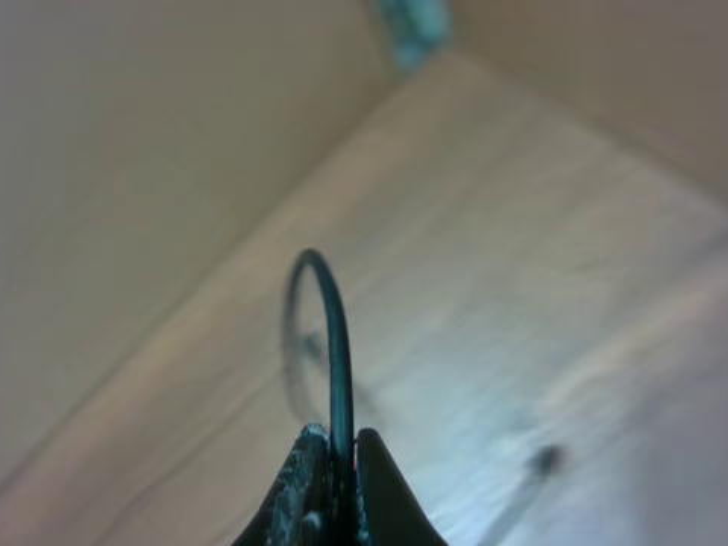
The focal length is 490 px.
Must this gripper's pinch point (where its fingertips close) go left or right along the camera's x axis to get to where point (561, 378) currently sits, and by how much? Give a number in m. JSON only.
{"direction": "right", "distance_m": 0.177}

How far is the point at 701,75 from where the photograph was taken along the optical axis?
0.347 m

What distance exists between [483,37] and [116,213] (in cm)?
43.4

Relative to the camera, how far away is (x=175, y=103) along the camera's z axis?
0.452 meters

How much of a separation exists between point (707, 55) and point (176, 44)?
15.90 inches

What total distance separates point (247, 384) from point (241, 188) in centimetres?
22.5

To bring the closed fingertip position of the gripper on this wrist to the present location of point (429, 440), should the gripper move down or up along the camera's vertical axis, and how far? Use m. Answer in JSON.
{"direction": "down", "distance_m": 0.122}

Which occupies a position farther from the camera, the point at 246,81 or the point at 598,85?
the point at 246,81

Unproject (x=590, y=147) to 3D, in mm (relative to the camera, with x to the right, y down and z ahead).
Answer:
(229, -126, 500)

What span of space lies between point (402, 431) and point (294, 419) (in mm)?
118

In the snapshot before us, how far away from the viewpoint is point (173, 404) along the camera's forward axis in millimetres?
582

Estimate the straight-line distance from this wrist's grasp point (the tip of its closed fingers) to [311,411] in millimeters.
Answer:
435

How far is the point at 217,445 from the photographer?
541mm

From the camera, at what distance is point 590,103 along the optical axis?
18.75 inches

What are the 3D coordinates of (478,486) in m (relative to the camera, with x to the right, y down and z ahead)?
(0.100, 0.187, 0.433)

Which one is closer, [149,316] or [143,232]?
[143,232]

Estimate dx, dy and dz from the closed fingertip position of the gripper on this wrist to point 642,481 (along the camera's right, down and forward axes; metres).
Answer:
(0.223, 0.131, 0.297)

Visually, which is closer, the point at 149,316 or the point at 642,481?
the point at 642,481

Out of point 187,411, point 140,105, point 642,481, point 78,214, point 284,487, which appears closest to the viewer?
point 284,487

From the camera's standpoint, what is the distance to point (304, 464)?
0.075 m

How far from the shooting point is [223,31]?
436mm

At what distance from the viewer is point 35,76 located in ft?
1.198

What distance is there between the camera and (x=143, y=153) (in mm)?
464

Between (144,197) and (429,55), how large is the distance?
15.05 inches

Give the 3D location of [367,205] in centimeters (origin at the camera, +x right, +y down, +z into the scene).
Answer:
(0.4, -7.9, 57.4)

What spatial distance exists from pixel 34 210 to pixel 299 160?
286 millimetres

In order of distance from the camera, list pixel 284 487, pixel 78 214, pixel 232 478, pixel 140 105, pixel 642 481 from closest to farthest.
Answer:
pixel 284 487 < pixel 642 481 < pixel 140 105 < pixel 78 214 < pixel 232 478
